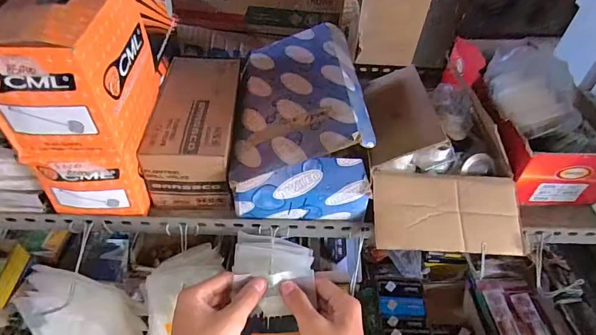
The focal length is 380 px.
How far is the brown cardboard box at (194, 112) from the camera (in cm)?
56.1
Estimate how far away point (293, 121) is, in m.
0.494
